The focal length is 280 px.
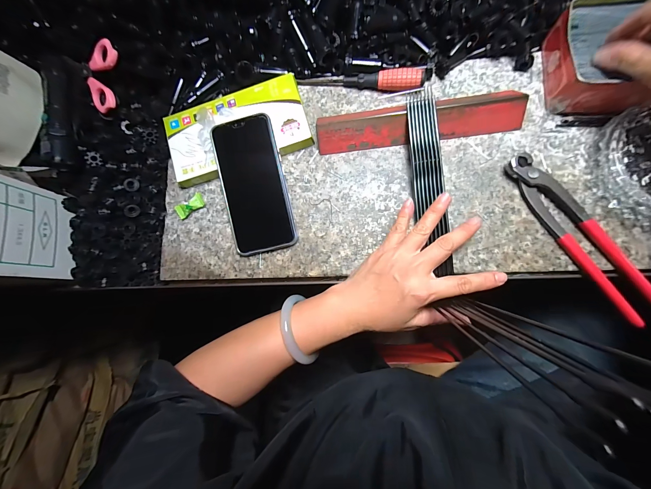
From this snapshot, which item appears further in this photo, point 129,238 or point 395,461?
point 129,238

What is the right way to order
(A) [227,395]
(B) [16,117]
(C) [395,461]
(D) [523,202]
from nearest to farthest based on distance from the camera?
(C) [395,461] < (A) [227,395] < (D) [523,202] < (B) [16,117]

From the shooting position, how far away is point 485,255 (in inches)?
11.82

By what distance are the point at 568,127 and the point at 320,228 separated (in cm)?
30.2

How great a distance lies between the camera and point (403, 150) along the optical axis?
13.04 inches

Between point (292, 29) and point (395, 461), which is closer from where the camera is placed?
point (395, 461)

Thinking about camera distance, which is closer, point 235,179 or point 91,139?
point 235,179

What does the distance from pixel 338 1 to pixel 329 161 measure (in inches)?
7.69

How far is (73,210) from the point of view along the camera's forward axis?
38.1 centimetres

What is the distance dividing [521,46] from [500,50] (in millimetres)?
22

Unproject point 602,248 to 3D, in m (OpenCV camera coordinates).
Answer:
(0.283, 0.004, 0.282)

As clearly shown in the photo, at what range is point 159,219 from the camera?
369mm

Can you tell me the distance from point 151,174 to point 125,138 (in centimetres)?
5.4

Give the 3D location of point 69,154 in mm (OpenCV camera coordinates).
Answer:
(-322, -113, 348)

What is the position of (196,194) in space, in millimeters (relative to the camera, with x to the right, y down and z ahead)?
(-167, -65, 357)

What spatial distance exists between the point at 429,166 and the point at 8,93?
0.50 m

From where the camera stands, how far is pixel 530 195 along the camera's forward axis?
295 millimetres

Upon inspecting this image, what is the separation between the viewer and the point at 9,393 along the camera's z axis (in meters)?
0.70

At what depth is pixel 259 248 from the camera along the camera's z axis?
33.0 cm

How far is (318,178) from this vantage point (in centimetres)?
34.0

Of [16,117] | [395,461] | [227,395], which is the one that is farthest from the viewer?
[16,117]

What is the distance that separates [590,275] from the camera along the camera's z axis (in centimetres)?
27.7

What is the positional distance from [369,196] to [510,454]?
0.27 meters
